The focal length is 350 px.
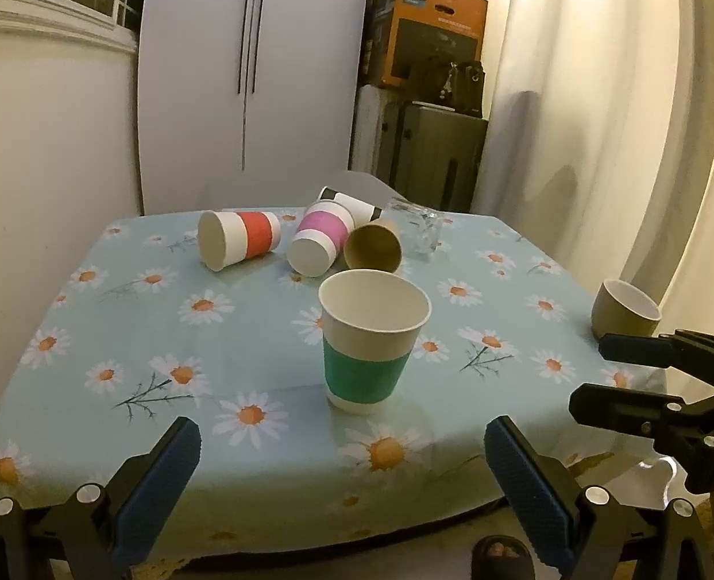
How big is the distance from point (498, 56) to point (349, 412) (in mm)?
1478

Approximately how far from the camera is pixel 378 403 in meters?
0.254

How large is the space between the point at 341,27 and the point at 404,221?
135.9cm

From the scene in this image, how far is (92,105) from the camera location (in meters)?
0.829

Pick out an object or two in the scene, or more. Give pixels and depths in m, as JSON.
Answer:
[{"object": "green cup", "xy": [370, 334], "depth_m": 0.207}]

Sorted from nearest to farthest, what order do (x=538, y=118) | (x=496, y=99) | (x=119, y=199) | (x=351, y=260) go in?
(x=351, y=260) < (x=538, y=118) < (x=496, y=99) < (x=119, y=199)

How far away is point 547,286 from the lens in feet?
1.630

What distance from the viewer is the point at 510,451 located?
0.090m

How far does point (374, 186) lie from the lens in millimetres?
978

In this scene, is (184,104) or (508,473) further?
(184,104)

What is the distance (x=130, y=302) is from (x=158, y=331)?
0.072 m

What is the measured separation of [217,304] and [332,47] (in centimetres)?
148.4

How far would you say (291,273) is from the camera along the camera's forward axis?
0.429 meters

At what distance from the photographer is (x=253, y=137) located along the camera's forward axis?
4.793 ft

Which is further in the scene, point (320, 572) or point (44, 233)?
point (44, 233)

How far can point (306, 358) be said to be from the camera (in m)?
0.305

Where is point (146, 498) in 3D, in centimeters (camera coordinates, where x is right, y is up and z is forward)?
(-5.2, -5.0, 6.5)

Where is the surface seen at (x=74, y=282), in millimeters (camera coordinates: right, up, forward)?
(-366, 19, 357)
